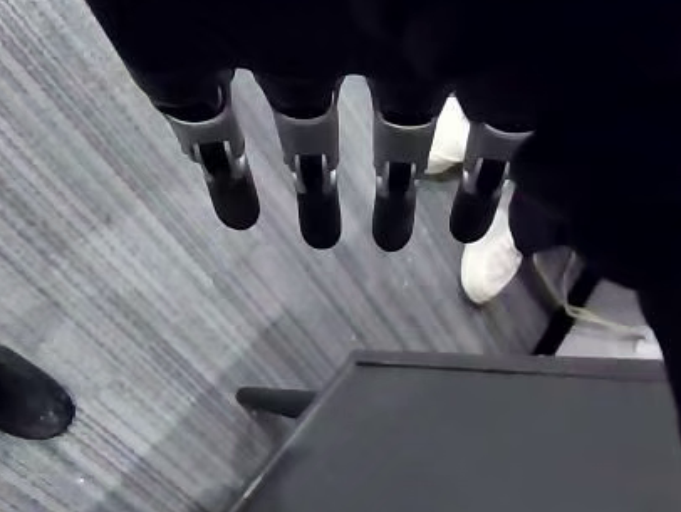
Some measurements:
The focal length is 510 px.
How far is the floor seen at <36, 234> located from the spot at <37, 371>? 14.0 cm
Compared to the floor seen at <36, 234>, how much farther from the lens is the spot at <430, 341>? 24.2 cm
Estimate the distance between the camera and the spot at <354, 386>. 42.4 cm
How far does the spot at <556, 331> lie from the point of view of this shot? 93.5 cm
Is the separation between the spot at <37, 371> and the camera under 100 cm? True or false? True
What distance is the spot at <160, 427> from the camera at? 61.0 cm
